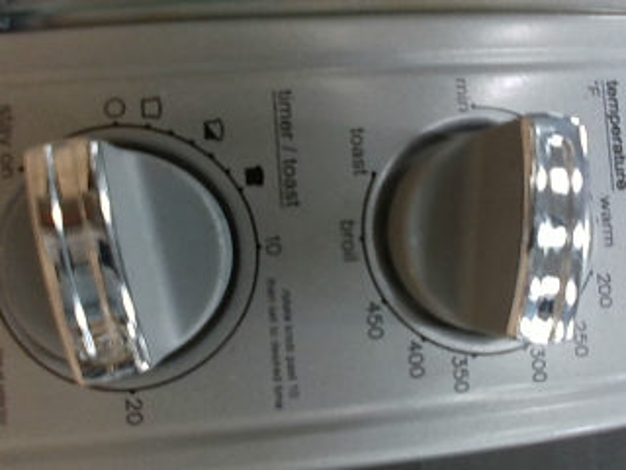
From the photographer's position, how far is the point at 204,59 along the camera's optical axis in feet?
0.33

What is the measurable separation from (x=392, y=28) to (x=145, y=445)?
8.2cm

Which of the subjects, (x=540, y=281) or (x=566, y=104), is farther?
(x=566, y=104)

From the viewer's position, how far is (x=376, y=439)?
10.1 cm

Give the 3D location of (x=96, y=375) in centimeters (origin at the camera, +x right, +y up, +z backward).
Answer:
(-3.0, -1.9, -8.0)

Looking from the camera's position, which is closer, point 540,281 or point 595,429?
point 540,281

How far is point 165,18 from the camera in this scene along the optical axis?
10.3cm

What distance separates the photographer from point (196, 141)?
0.10m

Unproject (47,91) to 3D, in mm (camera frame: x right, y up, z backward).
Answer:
(-45, 23, -99)

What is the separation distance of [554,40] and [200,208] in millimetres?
71

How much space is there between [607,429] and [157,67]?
0.10 m

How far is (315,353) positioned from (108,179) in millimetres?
43

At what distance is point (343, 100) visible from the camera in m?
0.10

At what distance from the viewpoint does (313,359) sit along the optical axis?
10.0 cm

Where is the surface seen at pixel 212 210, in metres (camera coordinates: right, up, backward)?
(-0.018, 0.004, -0.096)

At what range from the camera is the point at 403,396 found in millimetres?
102

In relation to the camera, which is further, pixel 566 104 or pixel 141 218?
pixel 566 104

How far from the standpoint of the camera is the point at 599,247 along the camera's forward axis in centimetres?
10.9

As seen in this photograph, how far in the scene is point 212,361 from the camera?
9.9 cm

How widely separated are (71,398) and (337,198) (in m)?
0.05
